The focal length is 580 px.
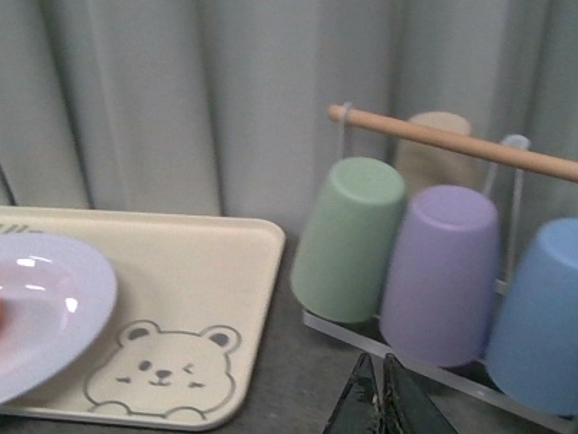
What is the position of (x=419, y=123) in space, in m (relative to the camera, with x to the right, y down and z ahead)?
(0.112, -0.079, 0.489)

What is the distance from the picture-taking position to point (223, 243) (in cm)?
60.8

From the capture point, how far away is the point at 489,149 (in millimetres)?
411

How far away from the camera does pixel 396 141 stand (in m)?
0.482

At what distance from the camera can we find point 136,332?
49.7 centimetres

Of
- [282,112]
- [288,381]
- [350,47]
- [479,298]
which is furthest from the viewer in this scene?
[282,112]

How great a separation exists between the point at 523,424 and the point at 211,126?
0.385 m

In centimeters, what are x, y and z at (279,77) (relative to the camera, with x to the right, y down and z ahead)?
(-0.8, -12.6, 52.8)

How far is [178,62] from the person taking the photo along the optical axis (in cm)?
52.7

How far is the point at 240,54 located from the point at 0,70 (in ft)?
0.731

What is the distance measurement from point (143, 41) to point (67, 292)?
235 millimetres

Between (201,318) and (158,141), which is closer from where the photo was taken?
(201,318)

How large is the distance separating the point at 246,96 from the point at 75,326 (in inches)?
10.05

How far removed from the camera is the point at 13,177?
630mm

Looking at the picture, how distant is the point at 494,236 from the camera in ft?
1.148

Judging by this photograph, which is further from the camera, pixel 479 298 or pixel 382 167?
pixel 382 167

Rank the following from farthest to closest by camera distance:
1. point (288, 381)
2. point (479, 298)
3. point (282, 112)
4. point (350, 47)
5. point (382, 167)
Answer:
1. point (282, 112)
2. point (350, 47)
3. point (288, 381)
4. point (382, 167)
5. point (479, 298)

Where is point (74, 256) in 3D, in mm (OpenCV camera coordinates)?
(-200, 38, 545)

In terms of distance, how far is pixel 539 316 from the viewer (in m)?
0.325

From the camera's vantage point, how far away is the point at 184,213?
2.085ft

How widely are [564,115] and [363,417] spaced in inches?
21.37

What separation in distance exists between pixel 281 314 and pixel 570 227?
265 millimetres

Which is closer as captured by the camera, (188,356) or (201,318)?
(188,356)
